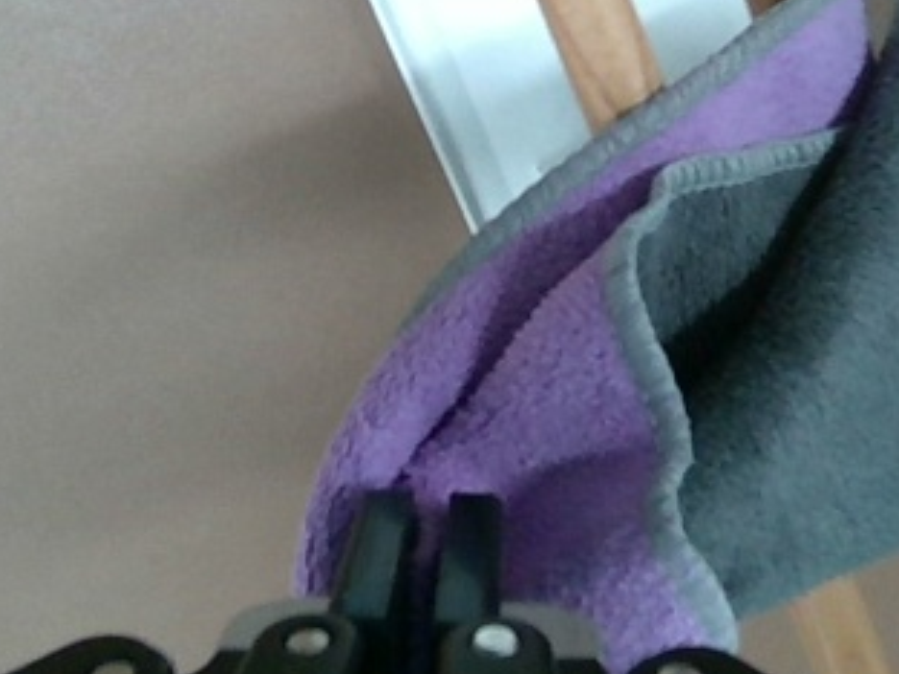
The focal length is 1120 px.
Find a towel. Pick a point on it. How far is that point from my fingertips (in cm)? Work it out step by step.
Where the fingertips would meet: at (428, 598), depth ≈ 16.4 cm
Towel: at (788, 321), depth ≈ 19.4 cm
Forward = object depth - fingertip depth = 19.4 - 16.4 = 3.0 cm
Right of the fingertips ≈ 6.0 cm
Down from the fingertips ≈ -3.7 cm
Straight-line distance = √(forward² + right² + down²) = √(3.0² + 6.0² + (-3.7)²) = 7.7 cm
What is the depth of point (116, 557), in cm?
33.9
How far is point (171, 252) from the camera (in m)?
0.32
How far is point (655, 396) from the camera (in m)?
0.16
